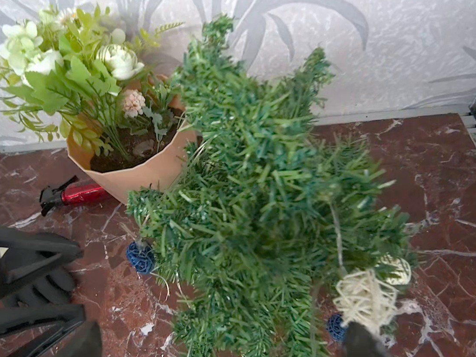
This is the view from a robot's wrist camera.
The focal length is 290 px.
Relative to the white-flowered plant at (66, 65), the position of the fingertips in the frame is lower.
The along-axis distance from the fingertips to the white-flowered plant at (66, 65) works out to 0.314m.
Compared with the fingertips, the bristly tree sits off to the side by 0.027m right.
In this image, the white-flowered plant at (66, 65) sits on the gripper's left.
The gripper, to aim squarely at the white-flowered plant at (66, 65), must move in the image up.
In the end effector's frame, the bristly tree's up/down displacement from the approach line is 0.008m up.
